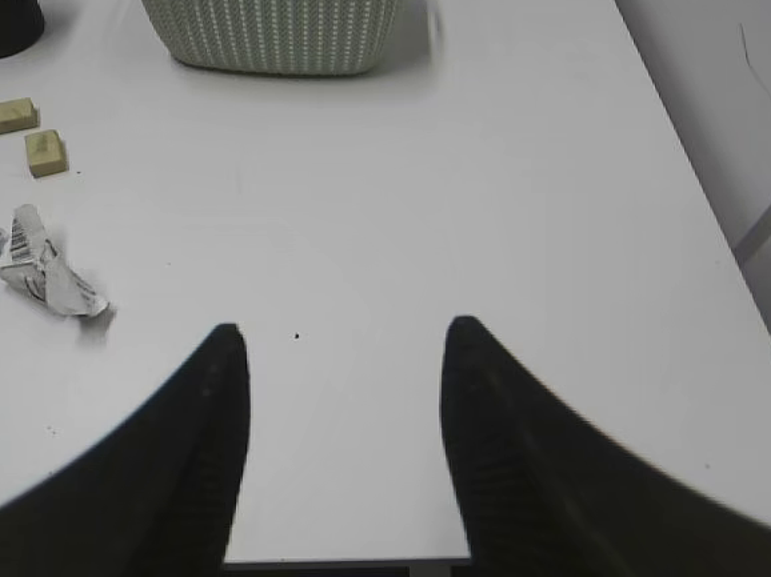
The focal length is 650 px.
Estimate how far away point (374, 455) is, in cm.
33.3
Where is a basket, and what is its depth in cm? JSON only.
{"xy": [274, 5], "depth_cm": 45.1}
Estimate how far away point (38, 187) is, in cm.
43.5
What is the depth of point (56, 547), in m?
0.058
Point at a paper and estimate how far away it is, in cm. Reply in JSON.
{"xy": [50, 272], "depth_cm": 37.7}
